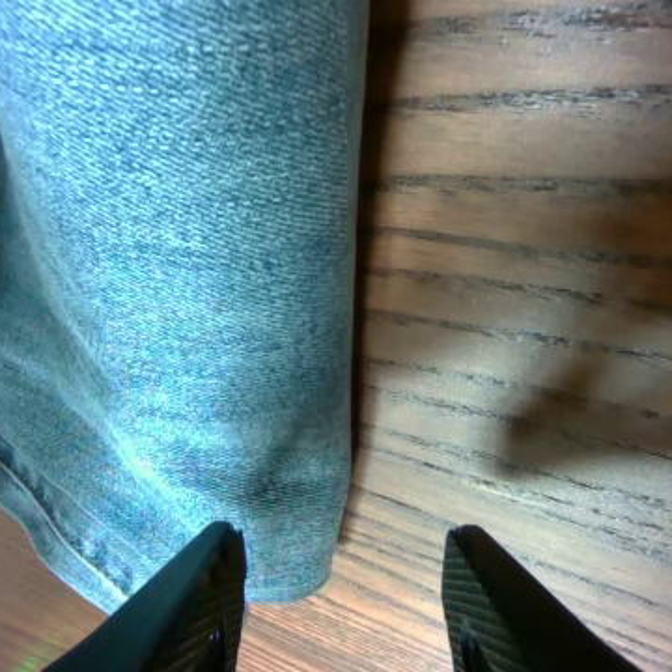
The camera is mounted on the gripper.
The displacement from the fingertips to the denim at [105, 198] in the end-effector frame is 1.2 inches left, 2.2 inches up and 0.2 inches forward.
